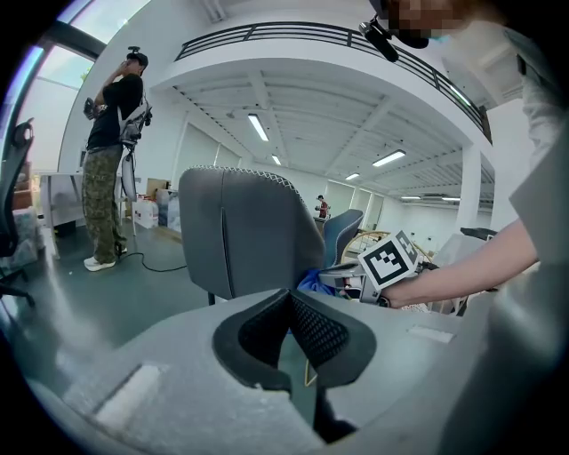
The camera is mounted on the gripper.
Estimate how far from the lens the surface at x=205, y=240 is. Use a full sentence.
The surface at x=205, y=240 sits 0.30 m from the camera.

Estimate how far from the lens the blue cloth at x=314, y=283 is. Use a full sentence.
The blue cloth at x=314, y=283 sits 0.29 m from the camera.

Estimate how far from the lens the surface at x=316, y=281 is. Use a full sentence.
The surface at x=316, y=281 sits 0.29 m from the camera.

Estimate how far from the lens the surface at x=162, y=205 is. Use a full sentence.
The surface at x=162, y=205 sits 2.10 m from the camera.

Estimate how far from the lens the surface at x=327, y=144 is. Use a full sentence.
The surface at x=327, y=144 sits 3.31 m from the camera.

Estimate how far from the lens the surface at x=190, y=198 is. Use a full sentence.
The surface at x=190, y=198 sits 0.26 m from the camera.

